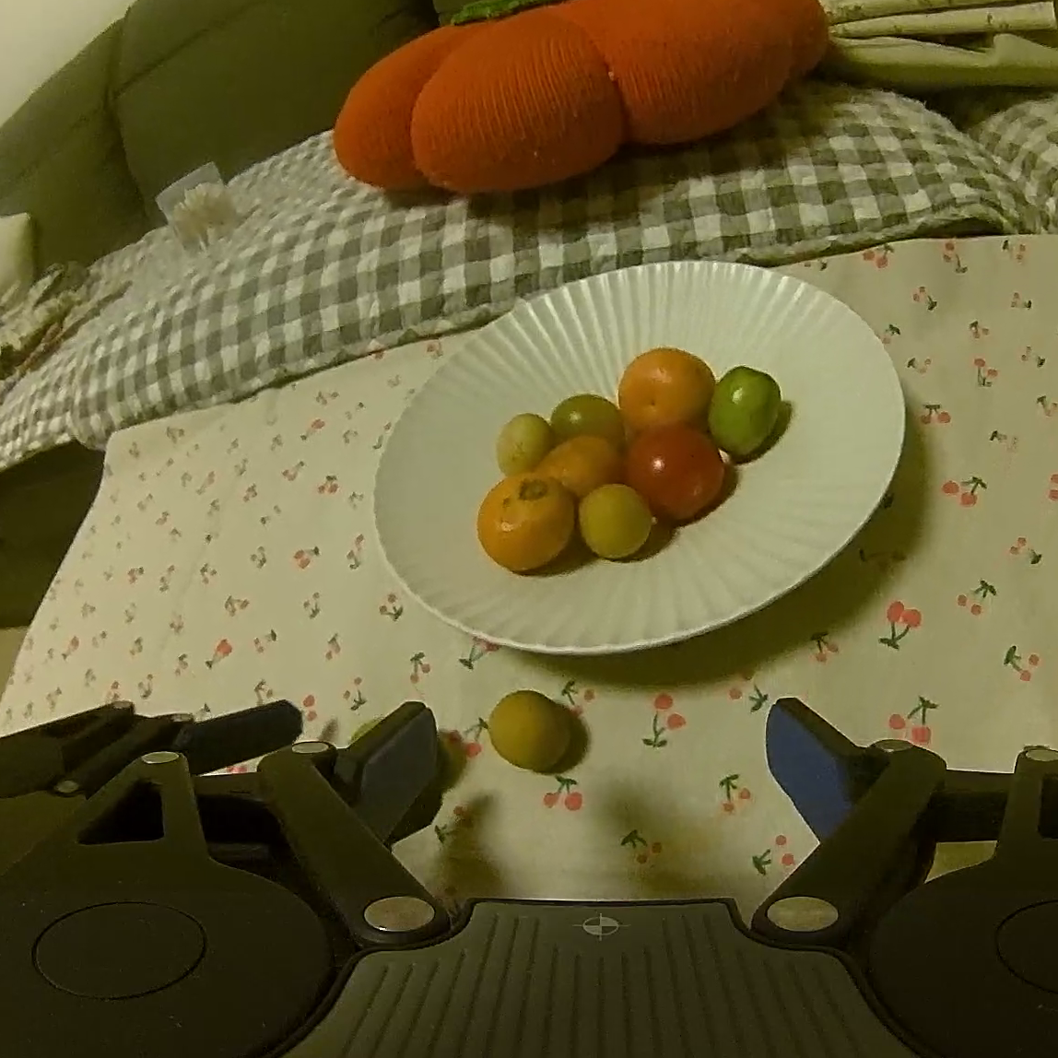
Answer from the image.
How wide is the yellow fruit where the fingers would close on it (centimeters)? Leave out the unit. 2.8
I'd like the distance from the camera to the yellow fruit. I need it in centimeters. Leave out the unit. 21.4
